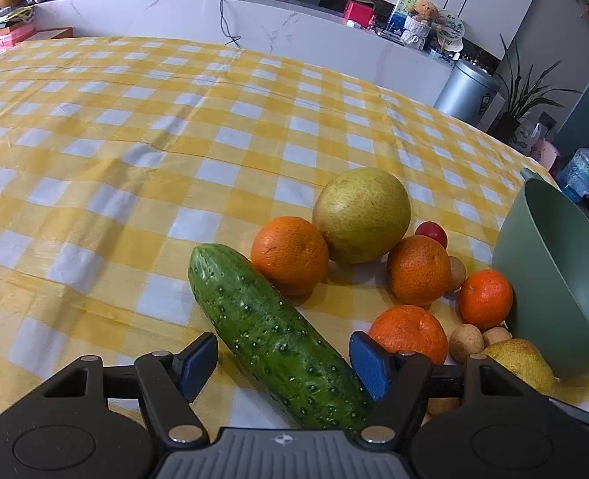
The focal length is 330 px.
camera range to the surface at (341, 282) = 21 centimetres.
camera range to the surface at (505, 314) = 20 centimetres.
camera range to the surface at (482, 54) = 153 centimetres.
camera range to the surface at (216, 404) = 14 centimetres.
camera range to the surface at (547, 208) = 27 centimetres.
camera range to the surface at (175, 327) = 16 centimetres.
